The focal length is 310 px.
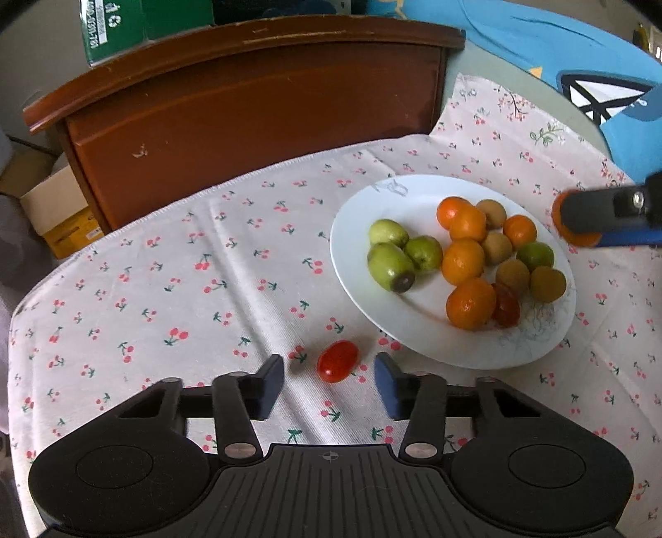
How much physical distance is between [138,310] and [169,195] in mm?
135

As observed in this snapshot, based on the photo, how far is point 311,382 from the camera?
16.9 centimetres

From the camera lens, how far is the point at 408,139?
351mm

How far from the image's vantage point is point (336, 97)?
0.292 meters

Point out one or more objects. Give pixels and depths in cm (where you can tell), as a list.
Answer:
- white plate (413,326): 17.9 cm
- brown wooden cabinet (257,120): 27.0 cm
- red cherry tomato (337,360): 16.4 cm
- cardboard box (54,211)

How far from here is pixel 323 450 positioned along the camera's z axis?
0.061m

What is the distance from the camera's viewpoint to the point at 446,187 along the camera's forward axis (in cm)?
27.7

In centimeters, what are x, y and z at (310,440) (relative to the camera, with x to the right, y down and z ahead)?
(-1.1, 8.1, 14.7)

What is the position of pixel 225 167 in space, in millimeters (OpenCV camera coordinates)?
(-111, -123, 290)

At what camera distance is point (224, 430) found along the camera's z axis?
6.7 cm

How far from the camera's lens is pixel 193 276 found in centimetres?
22.2

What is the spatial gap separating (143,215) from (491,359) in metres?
0.331

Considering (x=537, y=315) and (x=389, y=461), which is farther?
(x=537, y=315)

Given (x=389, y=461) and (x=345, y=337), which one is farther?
(x=345, y=337)

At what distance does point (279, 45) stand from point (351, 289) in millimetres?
224

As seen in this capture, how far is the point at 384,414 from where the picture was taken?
0.157 metres

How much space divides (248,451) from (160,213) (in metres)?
0.280

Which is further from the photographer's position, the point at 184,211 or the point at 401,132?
the point at 401,132
